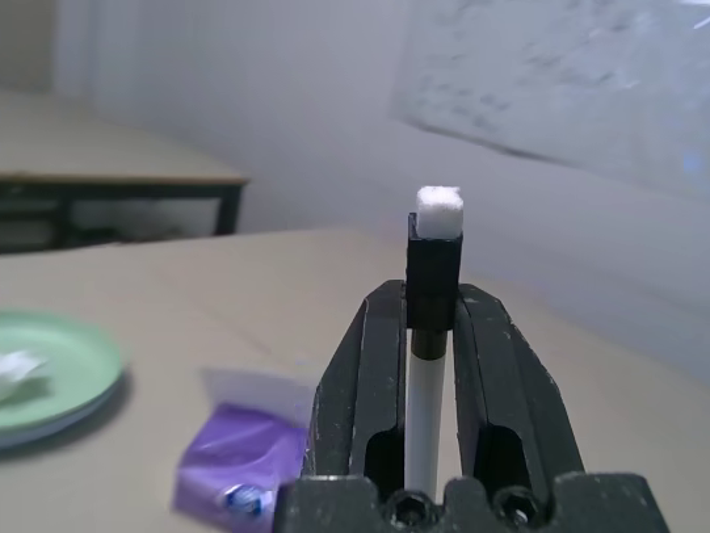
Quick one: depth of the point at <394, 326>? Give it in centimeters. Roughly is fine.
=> 10 centimeters
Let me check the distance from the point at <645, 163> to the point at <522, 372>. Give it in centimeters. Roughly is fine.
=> 136 centimeters
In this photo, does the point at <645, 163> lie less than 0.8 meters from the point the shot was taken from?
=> no
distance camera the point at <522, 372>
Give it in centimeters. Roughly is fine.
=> 9 centimeters
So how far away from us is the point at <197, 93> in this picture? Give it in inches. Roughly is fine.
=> 89 inches
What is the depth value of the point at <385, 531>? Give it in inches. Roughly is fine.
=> 2 inches
